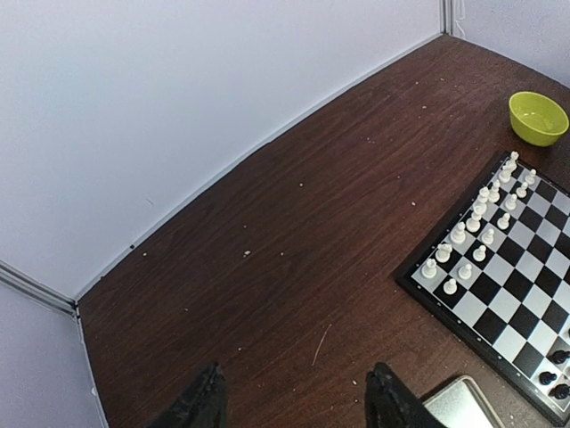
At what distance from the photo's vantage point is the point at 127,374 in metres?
0.385

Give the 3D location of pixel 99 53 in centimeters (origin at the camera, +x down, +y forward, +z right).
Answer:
(-24.0, 31.9, -27.5)

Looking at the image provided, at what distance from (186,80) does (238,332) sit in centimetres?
38.9

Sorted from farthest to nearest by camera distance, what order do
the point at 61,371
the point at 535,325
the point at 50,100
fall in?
the point at 61,371
the point at 50,100
the point at 535,325

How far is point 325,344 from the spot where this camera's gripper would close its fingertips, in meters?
0.265

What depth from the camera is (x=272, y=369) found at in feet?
1.110

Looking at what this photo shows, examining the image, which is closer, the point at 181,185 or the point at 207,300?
the point at 207,300

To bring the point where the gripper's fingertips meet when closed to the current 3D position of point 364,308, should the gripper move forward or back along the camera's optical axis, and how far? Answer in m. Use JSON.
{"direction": "forward", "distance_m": 0.254}

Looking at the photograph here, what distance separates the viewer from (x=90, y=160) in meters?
0.404

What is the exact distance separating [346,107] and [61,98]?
1.657ft

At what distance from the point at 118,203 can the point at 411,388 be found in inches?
21.05

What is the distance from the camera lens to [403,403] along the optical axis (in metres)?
0.065

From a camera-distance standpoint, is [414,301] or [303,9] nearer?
[414,301]

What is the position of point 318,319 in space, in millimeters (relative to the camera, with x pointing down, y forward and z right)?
(120, 358, 32)

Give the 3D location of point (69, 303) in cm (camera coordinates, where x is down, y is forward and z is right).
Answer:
(17.6, 51.2, -48.4)

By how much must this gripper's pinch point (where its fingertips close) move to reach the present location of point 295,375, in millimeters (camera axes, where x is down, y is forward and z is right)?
(130, 234, 2)

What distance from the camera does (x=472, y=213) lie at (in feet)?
1.120

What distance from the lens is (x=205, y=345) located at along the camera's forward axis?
380 mm

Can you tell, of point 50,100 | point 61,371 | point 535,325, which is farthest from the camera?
point 61,371

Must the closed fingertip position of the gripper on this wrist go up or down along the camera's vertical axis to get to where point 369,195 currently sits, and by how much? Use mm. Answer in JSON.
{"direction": "up", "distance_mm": 92}

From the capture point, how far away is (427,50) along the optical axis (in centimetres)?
60.6

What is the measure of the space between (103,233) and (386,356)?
516mm

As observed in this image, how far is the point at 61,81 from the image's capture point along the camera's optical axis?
30.7 centimetres

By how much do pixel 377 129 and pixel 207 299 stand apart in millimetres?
399

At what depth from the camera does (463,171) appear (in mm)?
405

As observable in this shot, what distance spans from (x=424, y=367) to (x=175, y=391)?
0.326m

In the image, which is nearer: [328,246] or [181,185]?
[328,246]
